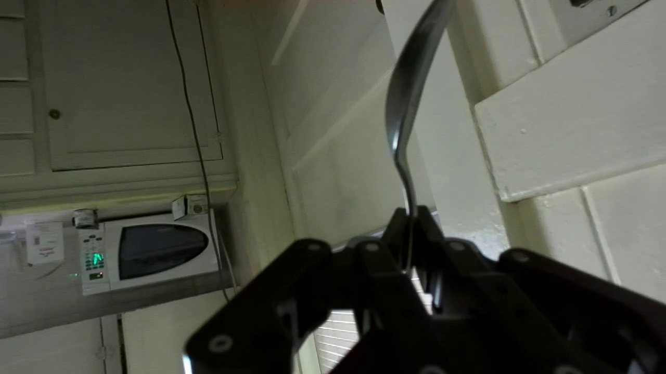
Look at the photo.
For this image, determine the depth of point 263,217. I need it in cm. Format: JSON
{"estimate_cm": 123.3}

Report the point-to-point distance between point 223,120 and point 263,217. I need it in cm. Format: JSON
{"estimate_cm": 40.6}

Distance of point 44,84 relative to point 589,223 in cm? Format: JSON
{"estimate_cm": 145.0}

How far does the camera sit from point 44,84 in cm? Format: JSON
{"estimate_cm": 117.9}

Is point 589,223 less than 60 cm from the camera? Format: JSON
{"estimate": true}

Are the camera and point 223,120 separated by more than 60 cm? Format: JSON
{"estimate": true}

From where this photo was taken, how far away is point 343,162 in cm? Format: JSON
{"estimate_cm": 91.0}

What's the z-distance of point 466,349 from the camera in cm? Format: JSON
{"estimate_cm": 8.5}

